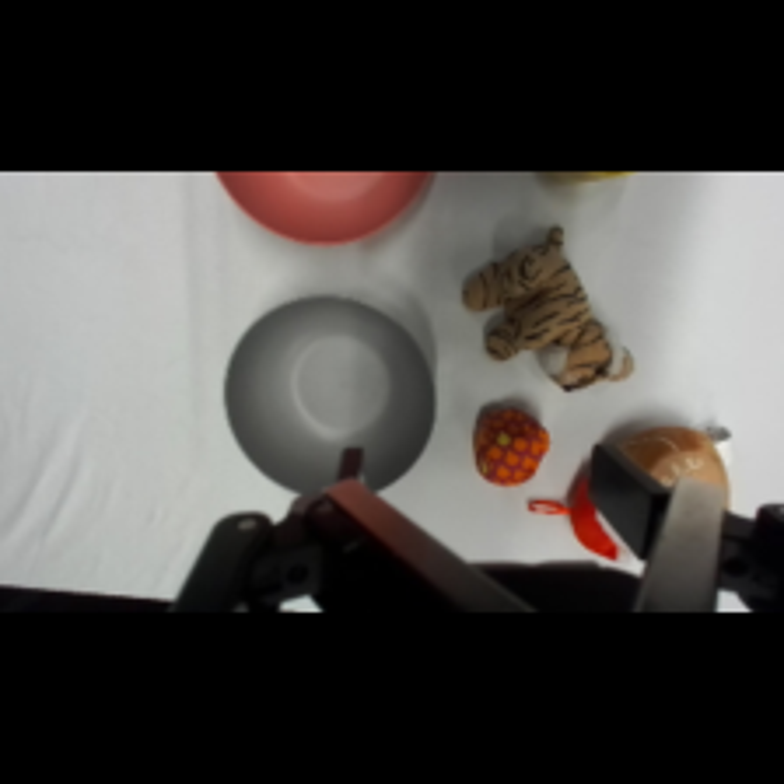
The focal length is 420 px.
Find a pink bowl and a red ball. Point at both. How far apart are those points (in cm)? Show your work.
Pink bowl: at (323, 197), depth ≈ 36.4 cm
Red ball: at (509, 446), depth ≈ 35.9 cm
Offset in the image plane ≈ 26.6 cm
Depth offset = 36.4 - 35.9 = 0.5 cm
Distance = √(offset in the image plane² + depth offset²) = √(26.6² + 0.5²) = 26.6 cm
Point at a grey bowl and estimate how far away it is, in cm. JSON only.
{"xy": [330, 390], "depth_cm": 40.9}
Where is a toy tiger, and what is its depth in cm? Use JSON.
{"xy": [544, 313], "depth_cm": 31.4}
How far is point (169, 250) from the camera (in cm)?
38.4
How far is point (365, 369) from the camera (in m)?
0.403
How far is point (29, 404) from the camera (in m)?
0.431
